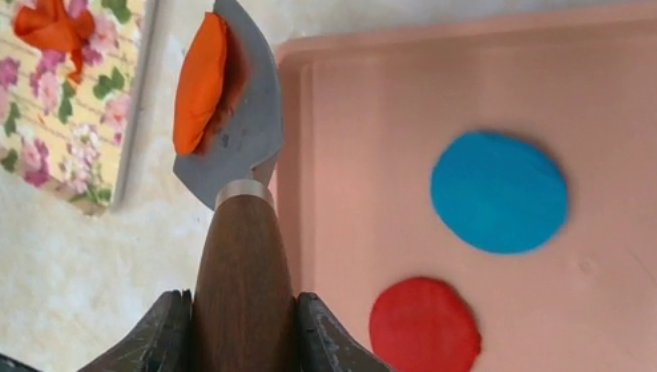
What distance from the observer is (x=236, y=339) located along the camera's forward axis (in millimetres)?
115

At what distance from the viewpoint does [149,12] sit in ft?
1.391

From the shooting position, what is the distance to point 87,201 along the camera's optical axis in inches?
18.63

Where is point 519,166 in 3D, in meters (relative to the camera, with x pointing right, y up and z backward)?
(0.091, 0.009, -0.292)

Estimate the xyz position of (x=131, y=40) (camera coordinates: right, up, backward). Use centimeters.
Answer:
(-15.3, 11.3, -43.8)

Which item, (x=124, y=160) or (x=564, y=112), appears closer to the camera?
(x=564, y=112)

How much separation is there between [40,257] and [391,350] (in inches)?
14.55

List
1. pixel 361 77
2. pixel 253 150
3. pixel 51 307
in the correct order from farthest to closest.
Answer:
1. pixel 51 307
2. pixel 361 77
3. pixel 253 150

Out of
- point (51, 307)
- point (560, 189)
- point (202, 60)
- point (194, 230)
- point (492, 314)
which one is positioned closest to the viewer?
point (202, 60)

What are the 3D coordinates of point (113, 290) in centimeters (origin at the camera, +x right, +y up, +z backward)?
(-18.6, -9.0, -47.6)

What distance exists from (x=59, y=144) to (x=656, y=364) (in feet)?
1.503

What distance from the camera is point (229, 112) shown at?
228 mm

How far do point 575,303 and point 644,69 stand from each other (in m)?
0.111

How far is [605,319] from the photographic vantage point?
0.284 m

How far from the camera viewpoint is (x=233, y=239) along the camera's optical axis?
143mm

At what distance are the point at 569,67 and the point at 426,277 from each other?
0.126m

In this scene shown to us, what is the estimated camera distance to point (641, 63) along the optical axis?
27.3 centimetres

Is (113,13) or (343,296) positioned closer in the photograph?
(343,296)

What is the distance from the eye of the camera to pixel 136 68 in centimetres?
42.8

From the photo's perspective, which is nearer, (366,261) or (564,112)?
(564,112)

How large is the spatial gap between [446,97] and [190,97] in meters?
0.140

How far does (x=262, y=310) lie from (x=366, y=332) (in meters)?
0.230

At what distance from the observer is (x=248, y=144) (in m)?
0.217
